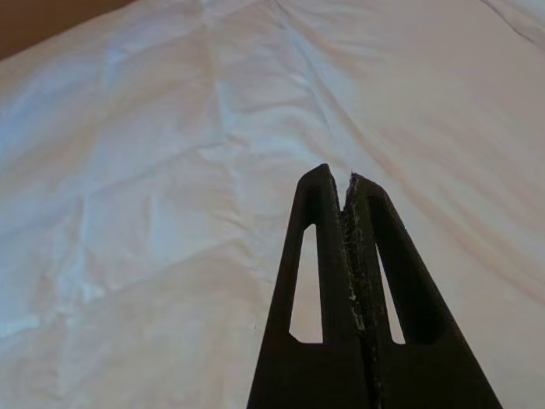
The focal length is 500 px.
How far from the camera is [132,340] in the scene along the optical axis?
2.408ft

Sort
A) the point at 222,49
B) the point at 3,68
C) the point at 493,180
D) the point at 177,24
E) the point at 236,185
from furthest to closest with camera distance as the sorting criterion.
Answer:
the point at 3,68
the point at 177,24
the point at 222,49
the point at 236,185
the point at 493,180

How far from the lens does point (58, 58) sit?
1.629m

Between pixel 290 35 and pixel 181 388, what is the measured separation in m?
0.810

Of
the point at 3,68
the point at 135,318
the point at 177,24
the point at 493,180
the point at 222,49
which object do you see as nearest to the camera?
the point at 493,180

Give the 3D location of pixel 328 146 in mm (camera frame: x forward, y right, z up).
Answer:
(852, 96, 99)

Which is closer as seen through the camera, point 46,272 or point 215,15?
point 46,272

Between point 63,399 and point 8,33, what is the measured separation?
206.3 centimetres

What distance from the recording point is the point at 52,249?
95.8 centimetres

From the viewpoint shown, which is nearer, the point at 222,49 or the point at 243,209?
the point at 243,209

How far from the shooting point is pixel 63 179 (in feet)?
3.660

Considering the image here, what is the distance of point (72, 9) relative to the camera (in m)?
2.286

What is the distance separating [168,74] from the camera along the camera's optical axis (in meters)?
1.283

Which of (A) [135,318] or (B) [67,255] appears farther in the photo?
(B) [67,255]

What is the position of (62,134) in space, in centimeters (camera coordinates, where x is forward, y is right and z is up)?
(126.2, -50.6, 17.0)

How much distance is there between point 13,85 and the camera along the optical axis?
1.603m

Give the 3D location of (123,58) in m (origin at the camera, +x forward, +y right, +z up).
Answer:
(1.448, -0.414, 0.410)

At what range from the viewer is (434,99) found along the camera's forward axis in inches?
29.68

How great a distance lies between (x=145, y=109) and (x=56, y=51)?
67.7 centimetres

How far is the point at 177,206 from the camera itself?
2.996 feet

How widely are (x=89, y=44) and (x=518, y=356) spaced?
1539 mm

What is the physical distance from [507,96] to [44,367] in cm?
78.2

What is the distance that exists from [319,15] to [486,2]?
1.169 feet
